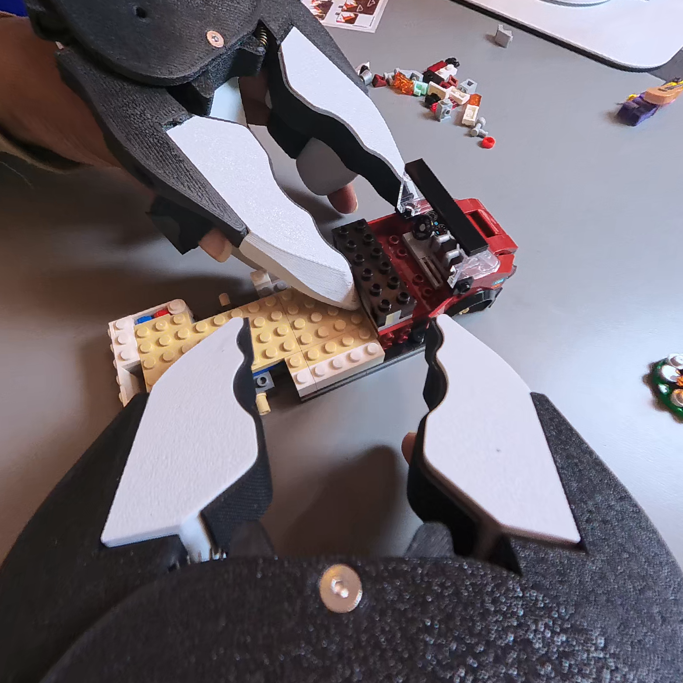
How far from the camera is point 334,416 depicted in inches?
6.29

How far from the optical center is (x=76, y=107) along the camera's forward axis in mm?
136

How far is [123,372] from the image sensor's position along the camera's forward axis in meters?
0.151

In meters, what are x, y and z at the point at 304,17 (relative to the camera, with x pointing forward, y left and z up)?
(0.147, 0.015, 0.136)

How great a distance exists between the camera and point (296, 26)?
14.5 cm

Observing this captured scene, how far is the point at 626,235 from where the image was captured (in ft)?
0.661

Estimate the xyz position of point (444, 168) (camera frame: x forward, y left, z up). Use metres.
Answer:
(0.225, -0.066, 0.110)

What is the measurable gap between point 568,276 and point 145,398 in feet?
0.676

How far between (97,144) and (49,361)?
0.104 meters

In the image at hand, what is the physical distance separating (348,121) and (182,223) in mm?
83

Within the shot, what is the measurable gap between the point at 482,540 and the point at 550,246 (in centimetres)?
18.6

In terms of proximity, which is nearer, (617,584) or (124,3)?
(617,584)

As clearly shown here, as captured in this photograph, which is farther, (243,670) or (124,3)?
(124,3)

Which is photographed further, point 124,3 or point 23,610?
point 124,3

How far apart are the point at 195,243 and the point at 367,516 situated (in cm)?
13.1

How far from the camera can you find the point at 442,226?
0.492 feet

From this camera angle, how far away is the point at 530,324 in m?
0.178

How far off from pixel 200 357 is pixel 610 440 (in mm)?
171

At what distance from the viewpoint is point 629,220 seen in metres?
0.206

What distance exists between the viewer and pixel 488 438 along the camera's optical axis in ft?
0.254

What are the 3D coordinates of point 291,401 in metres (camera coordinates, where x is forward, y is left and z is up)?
(0.163, 0.023, -0.028)
